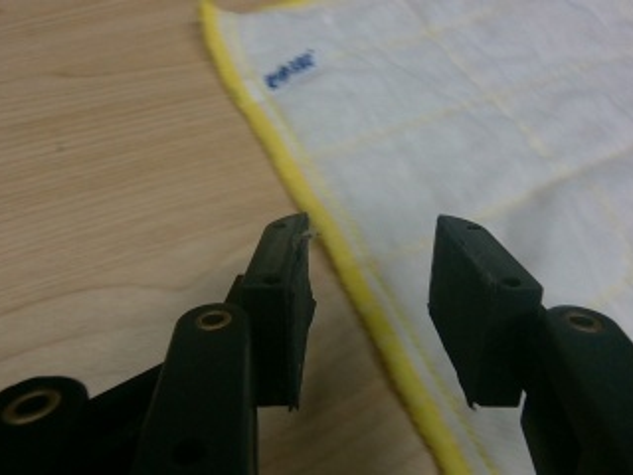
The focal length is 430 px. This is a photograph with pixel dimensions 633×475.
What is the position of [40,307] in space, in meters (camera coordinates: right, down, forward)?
(-0.079, 0.020, 0.124)

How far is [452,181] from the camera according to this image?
0.15m

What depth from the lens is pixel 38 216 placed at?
0.456 ft

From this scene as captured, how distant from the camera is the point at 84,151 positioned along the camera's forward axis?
0.501 ft

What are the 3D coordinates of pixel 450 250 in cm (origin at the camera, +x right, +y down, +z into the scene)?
(2.9, 0.3, 9.1)

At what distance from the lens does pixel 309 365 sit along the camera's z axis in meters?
0.12

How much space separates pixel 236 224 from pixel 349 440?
7.3 centimetres

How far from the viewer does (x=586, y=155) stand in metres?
0.16

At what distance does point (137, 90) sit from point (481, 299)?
0.15 m

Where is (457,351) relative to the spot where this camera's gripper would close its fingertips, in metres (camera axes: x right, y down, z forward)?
(0.014, 0.017, -0.026)

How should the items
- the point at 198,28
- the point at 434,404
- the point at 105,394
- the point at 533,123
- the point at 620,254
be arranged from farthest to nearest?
the point at 198,28, the point at 533,123, the point at 620,254, the point at 434,404, the point at 105,394

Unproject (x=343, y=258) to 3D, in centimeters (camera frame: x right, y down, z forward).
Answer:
(0.8, 0.7, 13.5)

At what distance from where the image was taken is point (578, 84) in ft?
0.60

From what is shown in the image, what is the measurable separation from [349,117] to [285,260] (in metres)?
0.10

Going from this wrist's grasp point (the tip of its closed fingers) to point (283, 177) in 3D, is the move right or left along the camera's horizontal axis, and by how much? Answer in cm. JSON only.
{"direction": "left", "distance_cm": 2.6}

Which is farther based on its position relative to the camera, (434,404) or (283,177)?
(283,177)

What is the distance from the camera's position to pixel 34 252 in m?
0.13

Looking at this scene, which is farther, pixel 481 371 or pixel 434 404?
pixel 434 404

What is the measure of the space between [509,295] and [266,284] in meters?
0.04

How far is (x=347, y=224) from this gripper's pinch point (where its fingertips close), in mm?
32

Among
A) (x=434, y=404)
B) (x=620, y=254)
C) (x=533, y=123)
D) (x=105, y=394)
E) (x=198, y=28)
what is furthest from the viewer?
(x=198, y=28)

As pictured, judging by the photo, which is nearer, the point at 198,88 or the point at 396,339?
the point at 396,339

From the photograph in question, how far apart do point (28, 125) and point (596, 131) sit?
218mm

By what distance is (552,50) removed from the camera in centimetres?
19.4

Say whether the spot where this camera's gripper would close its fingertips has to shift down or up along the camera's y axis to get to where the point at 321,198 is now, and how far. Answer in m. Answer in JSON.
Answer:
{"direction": "up", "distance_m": 0.020}

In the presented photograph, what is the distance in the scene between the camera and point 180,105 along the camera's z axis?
0.544 feet

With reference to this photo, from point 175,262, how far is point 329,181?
0.06 metres
